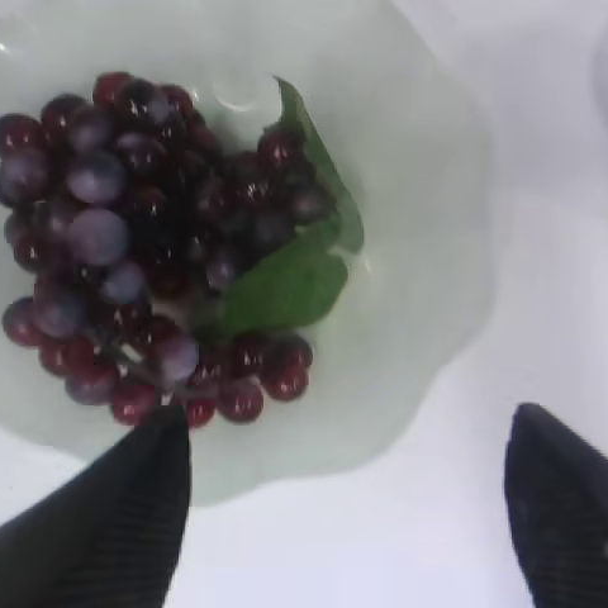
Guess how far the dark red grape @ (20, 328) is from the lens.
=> 21.0 centimeters.
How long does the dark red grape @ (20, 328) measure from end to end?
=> 1.6 centimeters.
